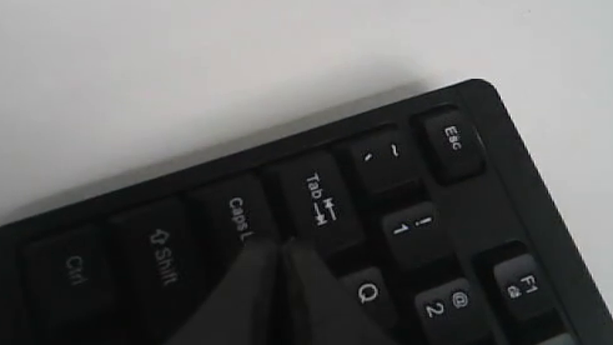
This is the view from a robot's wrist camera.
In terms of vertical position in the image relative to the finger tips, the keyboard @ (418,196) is further up.
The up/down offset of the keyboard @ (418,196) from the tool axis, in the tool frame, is 1 cm up.
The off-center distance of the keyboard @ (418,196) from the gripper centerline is 3 cm to the right.
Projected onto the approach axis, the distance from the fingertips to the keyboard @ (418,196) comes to 3 cm.
